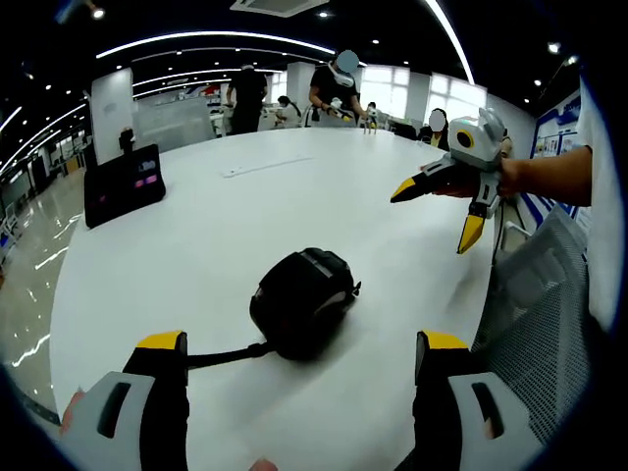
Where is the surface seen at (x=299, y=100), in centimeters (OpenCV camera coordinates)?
(-25.6, -417.9, 531.2)

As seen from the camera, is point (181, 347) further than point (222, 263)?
No

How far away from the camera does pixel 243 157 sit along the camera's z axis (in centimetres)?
65.1

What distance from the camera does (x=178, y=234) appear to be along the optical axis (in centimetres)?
30.5

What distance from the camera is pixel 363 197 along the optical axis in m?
0.446

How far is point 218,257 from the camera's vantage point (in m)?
0.270

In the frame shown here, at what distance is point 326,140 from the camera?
0.961m

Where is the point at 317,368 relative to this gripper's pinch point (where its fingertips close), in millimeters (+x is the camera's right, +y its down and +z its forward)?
(5, 61, 49)

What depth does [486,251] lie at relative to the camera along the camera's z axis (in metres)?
0.314

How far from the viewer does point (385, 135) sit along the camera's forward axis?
4.809ft

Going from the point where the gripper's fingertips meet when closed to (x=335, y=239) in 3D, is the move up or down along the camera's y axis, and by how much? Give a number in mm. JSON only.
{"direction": "up", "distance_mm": 56}

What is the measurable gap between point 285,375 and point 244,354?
0.041 m

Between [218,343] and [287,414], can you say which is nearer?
[287,414]

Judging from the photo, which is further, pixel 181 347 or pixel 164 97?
pixel 164 97

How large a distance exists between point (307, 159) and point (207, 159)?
14.25 inches

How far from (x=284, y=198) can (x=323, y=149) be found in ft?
1.601

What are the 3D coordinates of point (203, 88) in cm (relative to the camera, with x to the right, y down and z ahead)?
(-345.4, -494.4, 489.5)

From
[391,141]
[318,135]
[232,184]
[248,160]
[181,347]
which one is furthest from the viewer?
[391,141]

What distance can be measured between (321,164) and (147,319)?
59.8 centimetres

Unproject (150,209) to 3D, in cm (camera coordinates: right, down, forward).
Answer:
(-35.3, -6.5, 36.5)

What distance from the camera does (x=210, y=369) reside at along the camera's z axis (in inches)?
5.81

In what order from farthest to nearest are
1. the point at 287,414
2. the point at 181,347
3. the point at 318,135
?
the point at 318,135 > the point at 287,414 > the point at 181,347

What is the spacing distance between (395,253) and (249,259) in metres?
0.215

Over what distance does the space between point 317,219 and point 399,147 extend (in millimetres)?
1048

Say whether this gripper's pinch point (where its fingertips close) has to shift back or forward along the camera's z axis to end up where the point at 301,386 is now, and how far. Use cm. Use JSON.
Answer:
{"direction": "forward", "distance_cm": 3.4}

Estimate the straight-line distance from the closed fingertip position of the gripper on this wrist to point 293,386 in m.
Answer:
0.080

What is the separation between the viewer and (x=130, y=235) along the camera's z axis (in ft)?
0.953
